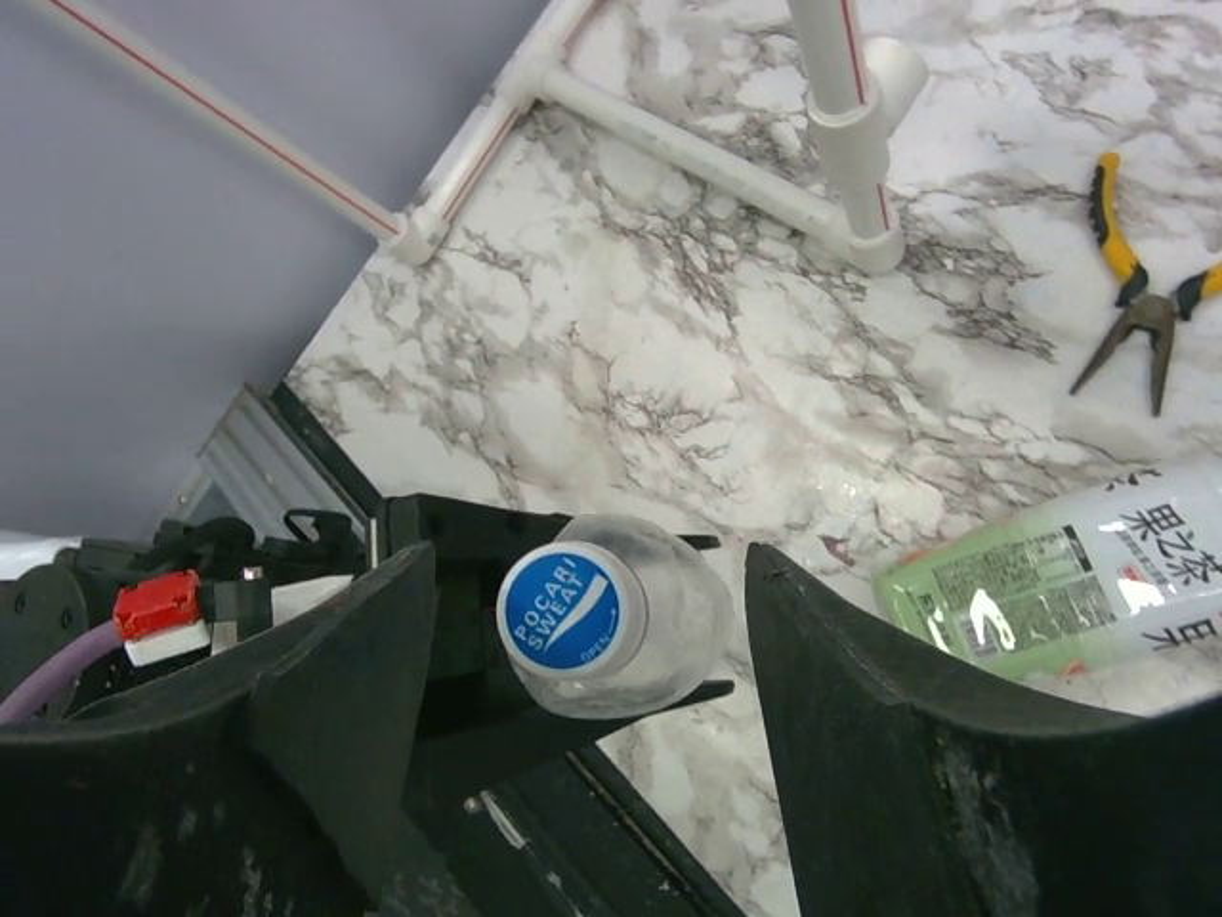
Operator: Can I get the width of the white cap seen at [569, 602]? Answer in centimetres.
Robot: My estimate is 3.3 centimetres.
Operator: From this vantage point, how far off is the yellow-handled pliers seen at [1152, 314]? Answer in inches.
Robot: 16.5 inches.
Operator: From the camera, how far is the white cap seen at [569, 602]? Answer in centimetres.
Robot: About 15.7 centimetres from the camera.
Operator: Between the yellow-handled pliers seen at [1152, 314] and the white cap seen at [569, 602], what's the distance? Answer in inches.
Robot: Somewhere around 16.6 inches.
